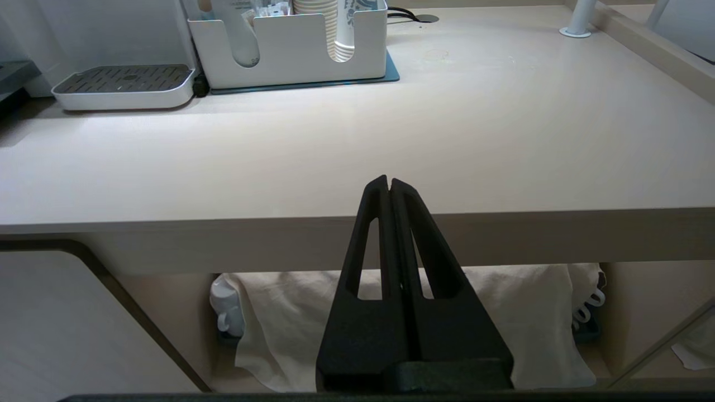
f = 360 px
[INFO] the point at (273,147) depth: 45 centimetres
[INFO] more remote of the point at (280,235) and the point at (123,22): the point at (123,22)
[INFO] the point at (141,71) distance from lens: 55 centimetres
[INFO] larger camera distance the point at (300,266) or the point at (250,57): the point at (250,57)
